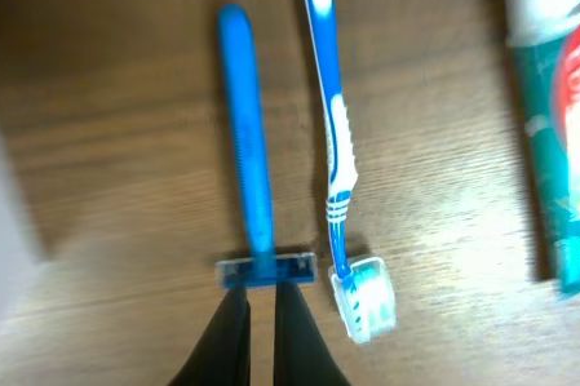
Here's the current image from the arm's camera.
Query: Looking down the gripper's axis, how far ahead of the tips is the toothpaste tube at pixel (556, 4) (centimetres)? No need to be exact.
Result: 7
